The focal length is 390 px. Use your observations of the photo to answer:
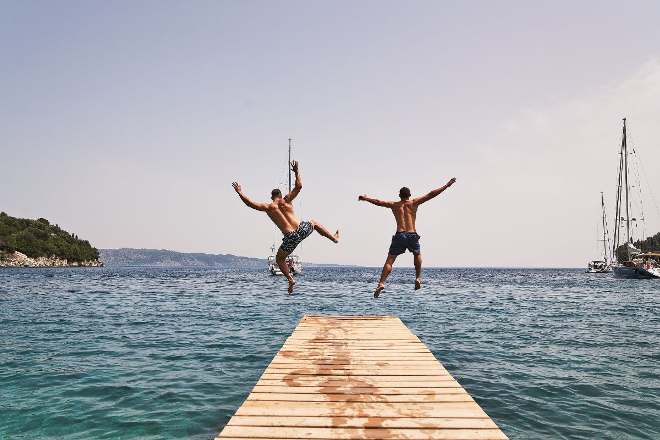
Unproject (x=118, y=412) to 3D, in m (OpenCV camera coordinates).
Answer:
(-5.43, 4.96, 9.97)

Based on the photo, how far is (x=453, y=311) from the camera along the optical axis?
31.7 metres

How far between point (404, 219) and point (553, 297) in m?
44.8

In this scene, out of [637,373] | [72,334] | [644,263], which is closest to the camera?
[637,373]

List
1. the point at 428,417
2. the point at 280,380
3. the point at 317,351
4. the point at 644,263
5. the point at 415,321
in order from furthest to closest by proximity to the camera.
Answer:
1. the point at 644,263
2. the point at 415,321
3. the point at 317,351
4. the point at 280,380
5. the point at 428,417

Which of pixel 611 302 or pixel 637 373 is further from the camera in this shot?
pixel 611 302

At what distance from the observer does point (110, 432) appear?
8.95 meters

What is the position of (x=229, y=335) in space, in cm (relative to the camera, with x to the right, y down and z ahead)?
(-522, 598, 2009)

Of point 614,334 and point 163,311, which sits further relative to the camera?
point 163,311

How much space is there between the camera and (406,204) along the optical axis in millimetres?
10633

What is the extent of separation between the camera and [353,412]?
6.33m

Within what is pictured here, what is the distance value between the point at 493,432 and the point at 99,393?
10917 mm

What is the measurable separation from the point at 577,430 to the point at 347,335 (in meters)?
6.81

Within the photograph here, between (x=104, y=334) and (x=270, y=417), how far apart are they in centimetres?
1781

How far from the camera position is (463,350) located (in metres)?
17.2

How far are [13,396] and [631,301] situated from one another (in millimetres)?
49956

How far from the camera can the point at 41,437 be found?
28.7 feet

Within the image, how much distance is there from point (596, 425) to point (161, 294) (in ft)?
148

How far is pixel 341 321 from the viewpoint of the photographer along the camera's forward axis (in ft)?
55.2

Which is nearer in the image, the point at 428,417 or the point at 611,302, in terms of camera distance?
the point at 428,417

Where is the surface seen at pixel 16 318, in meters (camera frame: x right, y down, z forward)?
(-20.70, 6.51, 25.66)

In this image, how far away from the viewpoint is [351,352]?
35.3ft

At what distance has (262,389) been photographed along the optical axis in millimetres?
7438
